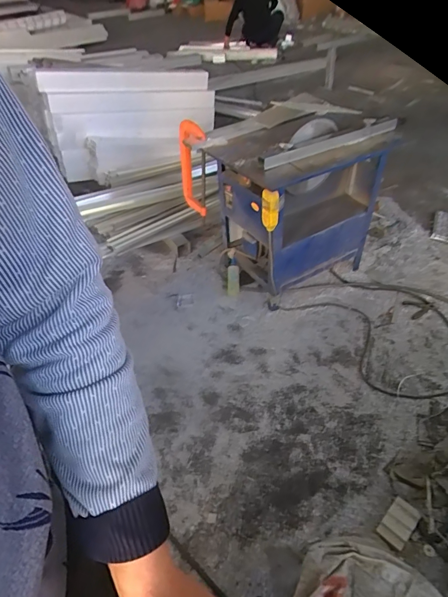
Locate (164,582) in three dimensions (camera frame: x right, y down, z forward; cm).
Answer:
(-4.7, 22.3, 30.1)

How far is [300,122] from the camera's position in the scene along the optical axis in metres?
1.425

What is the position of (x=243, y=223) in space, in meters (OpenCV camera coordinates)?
(0.076, -0.299, 1.522)

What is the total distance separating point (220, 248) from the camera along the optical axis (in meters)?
1.759

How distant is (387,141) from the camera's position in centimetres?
131.7

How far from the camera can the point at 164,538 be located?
0.315 meters

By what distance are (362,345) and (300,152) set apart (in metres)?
0.744

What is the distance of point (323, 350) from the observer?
1.442 meters

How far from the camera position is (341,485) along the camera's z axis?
113.5cm

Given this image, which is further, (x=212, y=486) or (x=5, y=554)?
(x=212, y=486)

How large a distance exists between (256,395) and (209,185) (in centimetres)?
100.6

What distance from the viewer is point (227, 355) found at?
1459mm

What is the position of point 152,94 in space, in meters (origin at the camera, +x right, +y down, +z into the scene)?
(-0.383, -1.095, 2.058)

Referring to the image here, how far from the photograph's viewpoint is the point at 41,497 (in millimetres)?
253

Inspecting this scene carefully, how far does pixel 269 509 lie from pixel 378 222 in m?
1.404

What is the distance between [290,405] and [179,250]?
94.3 cm

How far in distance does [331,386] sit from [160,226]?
105.4 centimetres

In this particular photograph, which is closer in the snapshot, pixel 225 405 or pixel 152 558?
pixel 152 558

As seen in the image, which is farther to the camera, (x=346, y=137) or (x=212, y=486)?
(x=346, y=137)

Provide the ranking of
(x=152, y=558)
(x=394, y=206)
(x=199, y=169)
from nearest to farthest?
1. (x=152, y=558)
2. (x=199, y=169)
3. (x=394, y=206)

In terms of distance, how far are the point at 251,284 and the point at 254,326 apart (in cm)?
20.6

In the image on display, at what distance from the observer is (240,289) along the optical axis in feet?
5.505

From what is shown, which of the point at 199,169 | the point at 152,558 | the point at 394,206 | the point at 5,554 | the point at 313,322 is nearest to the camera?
the point at 5,554
